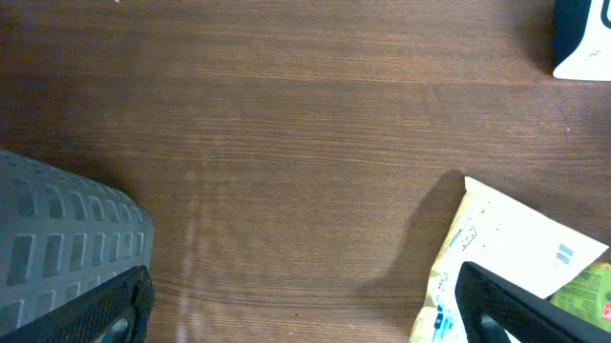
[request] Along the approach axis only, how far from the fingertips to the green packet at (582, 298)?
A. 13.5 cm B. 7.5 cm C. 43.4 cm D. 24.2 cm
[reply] A
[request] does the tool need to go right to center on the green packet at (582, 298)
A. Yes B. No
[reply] A
